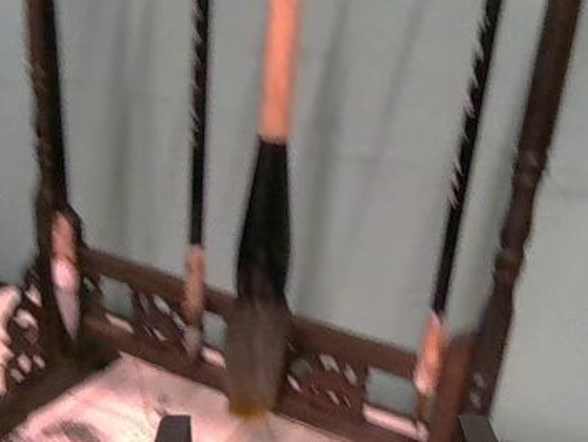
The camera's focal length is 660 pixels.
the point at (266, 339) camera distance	29.7 cm
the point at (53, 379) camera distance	40.5 cm
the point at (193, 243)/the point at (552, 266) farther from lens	The point at (552, 266)
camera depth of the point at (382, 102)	37.9 cm
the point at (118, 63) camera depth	44.8 cm
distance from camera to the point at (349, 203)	40.8 cm
